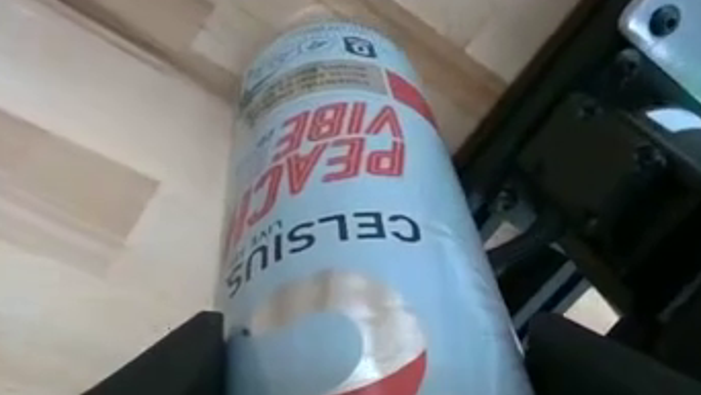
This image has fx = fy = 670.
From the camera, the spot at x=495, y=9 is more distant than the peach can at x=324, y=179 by 8.2 cm.
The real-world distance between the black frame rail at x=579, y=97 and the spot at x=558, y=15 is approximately 3.0 cm.
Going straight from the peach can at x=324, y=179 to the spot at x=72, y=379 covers 17.5 cm.
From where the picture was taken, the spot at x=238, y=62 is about 19.8 cm away.
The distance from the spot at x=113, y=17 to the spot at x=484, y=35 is 11.0 cm.
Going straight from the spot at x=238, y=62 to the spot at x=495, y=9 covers 7.9 cm.
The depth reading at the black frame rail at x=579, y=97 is 19.9 cm.
